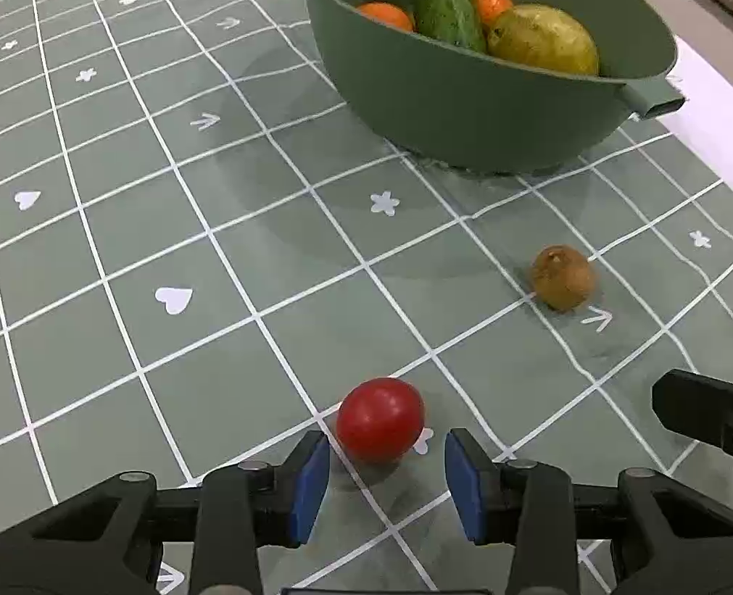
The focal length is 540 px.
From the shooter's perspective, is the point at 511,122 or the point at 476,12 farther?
the point at 476,12

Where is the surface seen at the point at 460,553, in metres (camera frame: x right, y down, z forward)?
(0.030, 0.084, 0.162)

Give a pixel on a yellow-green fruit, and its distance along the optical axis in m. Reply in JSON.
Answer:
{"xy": [543, 38], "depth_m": 0.247}

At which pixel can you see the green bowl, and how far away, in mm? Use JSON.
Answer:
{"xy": [455, 111], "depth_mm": 207}

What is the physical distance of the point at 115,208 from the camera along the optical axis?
0.227 m

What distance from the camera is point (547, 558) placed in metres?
0.067

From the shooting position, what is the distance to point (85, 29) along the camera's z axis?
317mm

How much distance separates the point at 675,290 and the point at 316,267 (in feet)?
0.558

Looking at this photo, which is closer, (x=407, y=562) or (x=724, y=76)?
(x=407, y=562)

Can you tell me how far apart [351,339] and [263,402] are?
4.1 cm

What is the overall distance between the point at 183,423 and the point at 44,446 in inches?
2.18

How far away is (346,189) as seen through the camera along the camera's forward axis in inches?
9.59

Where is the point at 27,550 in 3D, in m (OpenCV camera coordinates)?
(-0.049, 0.036, 0.060)

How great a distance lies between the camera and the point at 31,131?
0.832 feet

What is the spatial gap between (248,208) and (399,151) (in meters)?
0.080

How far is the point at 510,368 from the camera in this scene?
0.202 meters

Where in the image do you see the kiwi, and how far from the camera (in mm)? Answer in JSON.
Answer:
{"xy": [562, 277], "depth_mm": 206}

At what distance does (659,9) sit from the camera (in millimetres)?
443

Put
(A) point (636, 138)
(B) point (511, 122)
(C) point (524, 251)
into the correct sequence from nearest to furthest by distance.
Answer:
1. (B) point (511, 122)
2. (C) point (524, 251)
3. (A) point (636, 138)

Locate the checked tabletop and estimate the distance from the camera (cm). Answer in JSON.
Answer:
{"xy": [93, 235], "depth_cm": 21.8}

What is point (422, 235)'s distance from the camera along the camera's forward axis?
9.17 inches

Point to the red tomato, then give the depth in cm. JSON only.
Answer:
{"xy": [381, 418], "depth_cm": 15.3}
